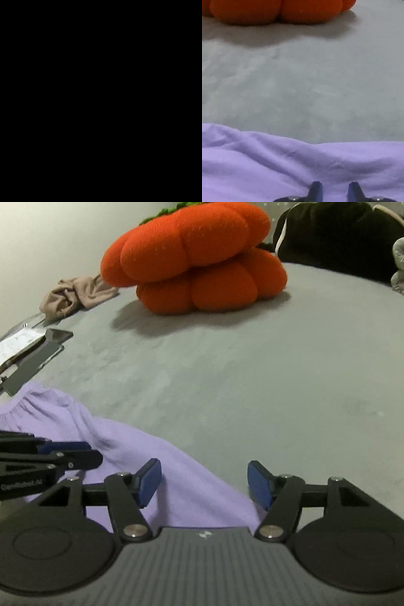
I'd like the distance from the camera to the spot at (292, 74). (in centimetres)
27.7 centimeters

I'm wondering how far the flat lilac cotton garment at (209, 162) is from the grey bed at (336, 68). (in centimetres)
20.1 centimeters

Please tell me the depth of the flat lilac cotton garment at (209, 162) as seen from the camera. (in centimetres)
15.4 centimeters

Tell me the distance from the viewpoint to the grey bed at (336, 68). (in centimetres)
30.1 centimeters

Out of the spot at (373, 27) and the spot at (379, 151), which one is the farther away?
the spot at (373, 27)

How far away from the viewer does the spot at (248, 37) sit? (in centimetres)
36.2 centimeters

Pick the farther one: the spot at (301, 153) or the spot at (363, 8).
the spot at (363, 8)

